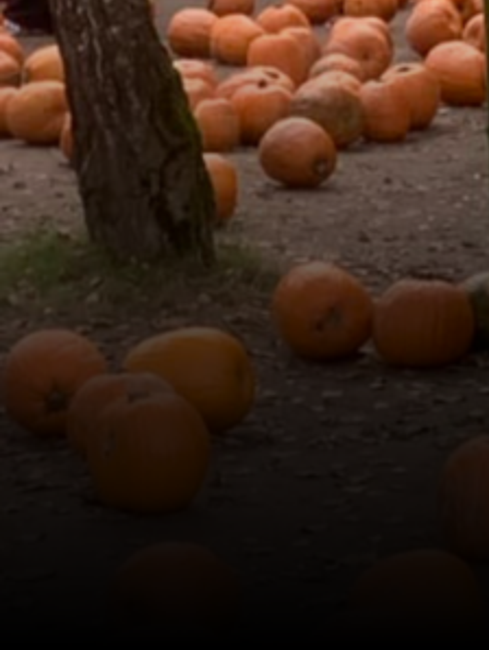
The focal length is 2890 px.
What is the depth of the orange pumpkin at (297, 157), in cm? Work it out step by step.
Opposite edges: (258, 153), (337, 153)
Actual span ≈ 28.1 cm
Span in pixels = 337 − 258 = 79 px
Depth = focal length × actual span ÷ span in pixels = 2890 × 28.1 ÷ 79 = 1028.0 cm
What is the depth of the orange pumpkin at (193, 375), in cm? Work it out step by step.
Opposite edges: (140, 342), (245, 417)
Actual span ≈ 29.5 cm
Span in pixels = √((245 − 140)² + (417 − 342)²) = 129 px
Depth = focal length × actual span ÷ span in pixels = 2890 × 29.5 ÷ 129 = 660.9 cm
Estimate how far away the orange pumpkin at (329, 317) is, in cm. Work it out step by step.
Opposite edges: (272, 311), (373, 311)
Actual span ≈ 26.0 cm
Span in pixels = 373 − 272 = 101 px
Depth = focal length × actual span ÷ span in pixels = 2890 × 26.0 ÷ 101 = 744.0 cm
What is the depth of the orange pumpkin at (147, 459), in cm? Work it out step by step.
Opposite edges: (86, 451), (210, 451)
Actual span ≈ 25.7 cm
Span in pixels = 210 − 86 = 124 px
Depth = focal length × actual span ÷ span in pixels = 2890 × 25.7 ÷ 124 = 599.0 cm
